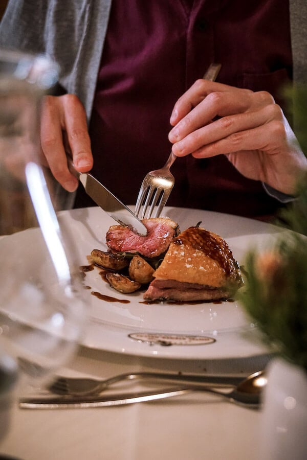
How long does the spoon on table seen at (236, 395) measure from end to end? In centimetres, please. Around 17.1 cm.
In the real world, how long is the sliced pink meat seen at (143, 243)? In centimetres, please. Around 7.3 cm.
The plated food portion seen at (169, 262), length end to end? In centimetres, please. Around 14.5 cm.
